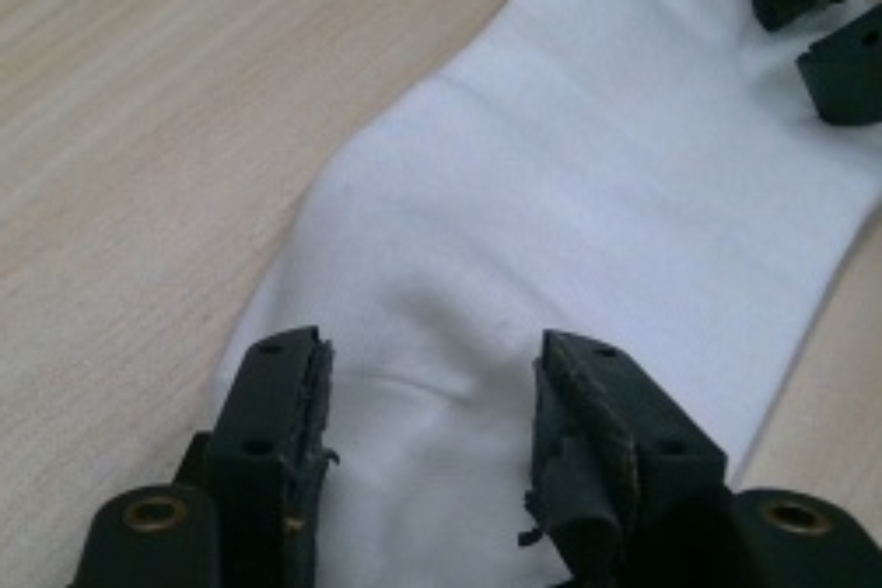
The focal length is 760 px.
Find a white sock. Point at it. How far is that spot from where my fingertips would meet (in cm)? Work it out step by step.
Where the fingertips would meet: at (432, 407), depth ≈ 11.4 cm
White sock: at (600, 190), depth ≈ 13.9 cm
Ahead = object depth − fingertip depth = 13.9 − 11.4 = 2.5 cm
Right of the fingertips ≈ 3.3 cm
Down from the fingertips ≈ -3.8 cm
Straight-line distance = √(ahead² + right² + down²) = √(2.5² + 3.3² + (-3.8)²) = 5.6 cm
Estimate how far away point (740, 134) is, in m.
0.156
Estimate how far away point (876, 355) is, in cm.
14.0
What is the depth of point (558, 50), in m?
0.157
